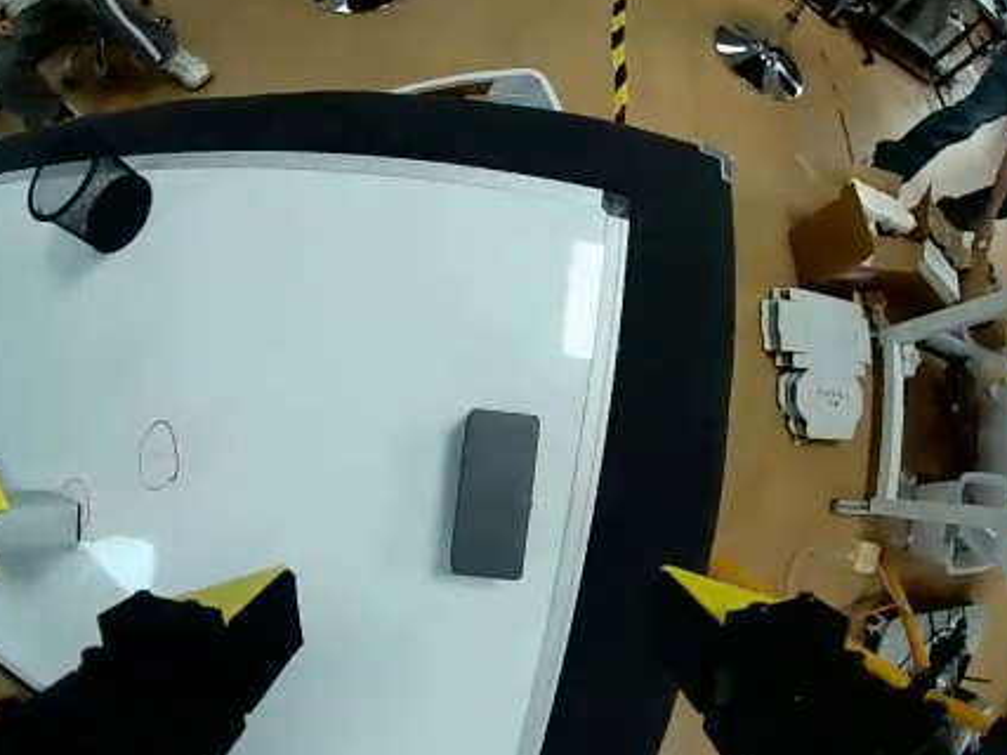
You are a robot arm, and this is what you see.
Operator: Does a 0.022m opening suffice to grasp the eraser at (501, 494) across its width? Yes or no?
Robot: No.
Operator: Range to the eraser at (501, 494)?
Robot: The eraser at (501, 494) is at a depth of 315mm.
